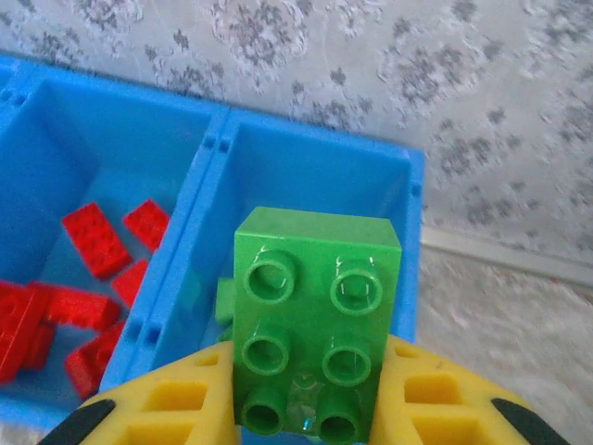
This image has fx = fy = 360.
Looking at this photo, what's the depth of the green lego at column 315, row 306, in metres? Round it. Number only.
0.07
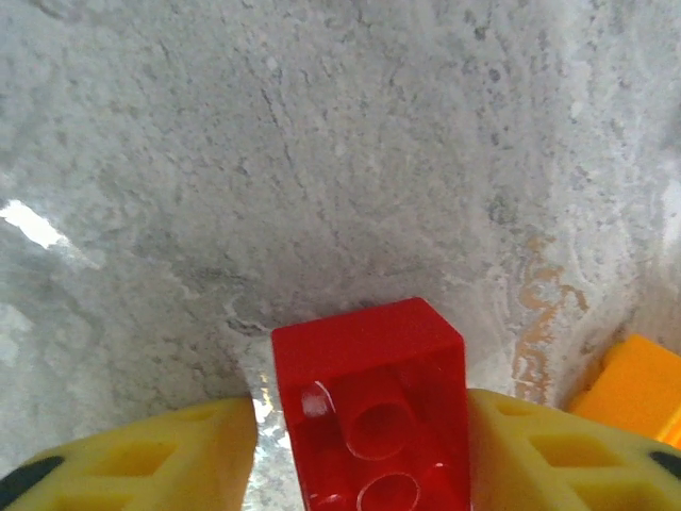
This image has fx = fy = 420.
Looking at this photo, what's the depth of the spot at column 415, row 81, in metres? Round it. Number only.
0.08
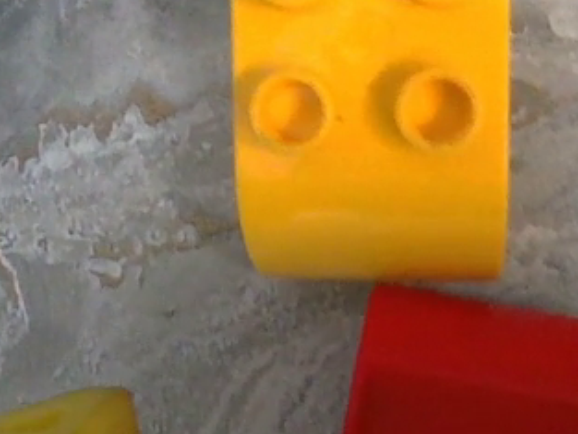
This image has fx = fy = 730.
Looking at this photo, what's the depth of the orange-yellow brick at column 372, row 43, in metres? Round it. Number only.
0.08
